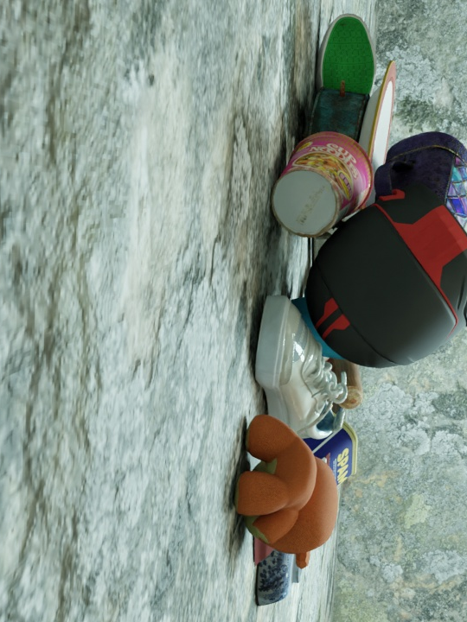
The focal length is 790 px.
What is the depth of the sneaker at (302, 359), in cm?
83.0
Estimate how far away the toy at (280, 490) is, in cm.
77.1
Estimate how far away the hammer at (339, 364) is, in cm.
111.2
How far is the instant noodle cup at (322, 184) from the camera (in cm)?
81.9
